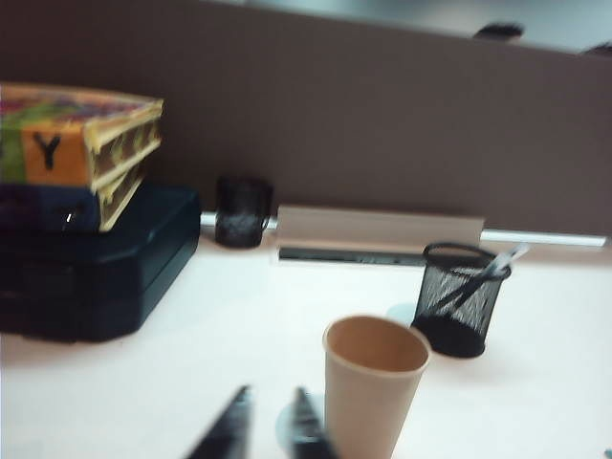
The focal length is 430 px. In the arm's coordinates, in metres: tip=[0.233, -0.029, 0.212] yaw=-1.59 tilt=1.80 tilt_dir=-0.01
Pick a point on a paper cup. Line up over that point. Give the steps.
Paper cup: pixel (374, 382)
Where the gripper would land: below the image
Error right in the image ~ 0.054 m
Error up in the image ~ 0.160 m
Image right, in the arm's axes = (cos(yaw), sin(yaw)) = (cos(-1.59), sin(-1.59)) = (-0.019, -1.000)
Image up, in the arm's axes = (-sin(yaw), cos(yaw)) = (1.000, -0.019)
Move = error right * image right + error up * image up = 0.054 * (-0.019, -1.000) + 0.160 * (1.000, -0.019) = (0.159, -0.057) m
Target = tip + move = (0.233, -0.029) + (0.159, -0.057) = (0.392, -0.086) m
Distance to move = sqrt(0.159**2 + (-0.057)**2) = 0.169 m
Lined up to begin with (within 0.02 m)? 0.169 >= 0.02, so no
